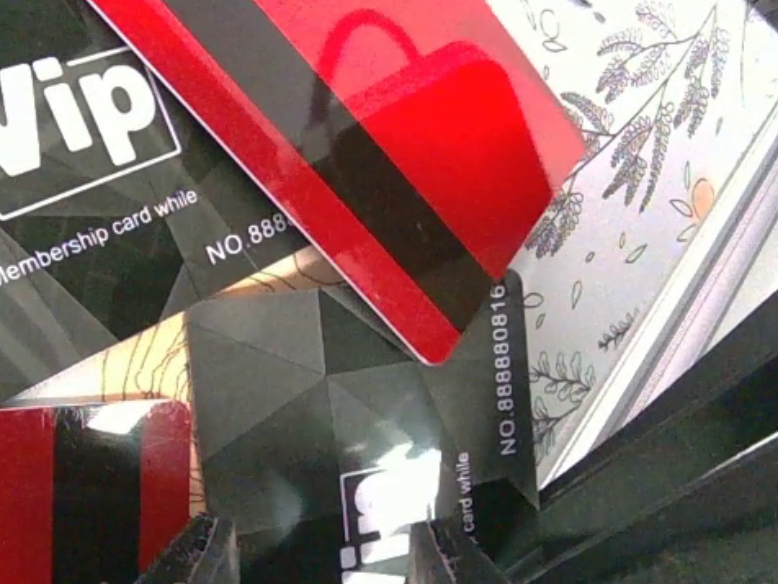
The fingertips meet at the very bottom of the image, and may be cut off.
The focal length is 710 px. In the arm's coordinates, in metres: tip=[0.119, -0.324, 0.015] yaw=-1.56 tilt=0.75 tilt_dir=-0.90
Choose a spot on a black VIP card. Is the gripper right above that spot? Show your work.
Black VIP card: at (36, 211)
Spot straight below the gripper: (291, 539)
Gap right in the picture ≈ -0.035 m
Gap up in the picture ≈ 0.045 m
Picture right, in the arm's axes = (cos(yaw), sin(yaw)) = (cos(-1.56), sin(-1.56)) = (0.011, -1.000)
Picture up, in the arm's axes = (-sin(yaw), cos(yaw)) = (1.000, 0.011)
Move = gap right · picture right + gap up · picture up = -0.035 · (0.011, -1.000) + 0.045 · (1.000, 0.011) = (0.045, 0.035) m
New position = tip + move = (0.119, -0.324) + (0.045, 0.035) = (0.164, -0.289) m
Length of the move = √(0.045² + 0.035²) = 0.057 m
Lined up (within 0.02 m)? 0.057 ≥ 0.02, so no
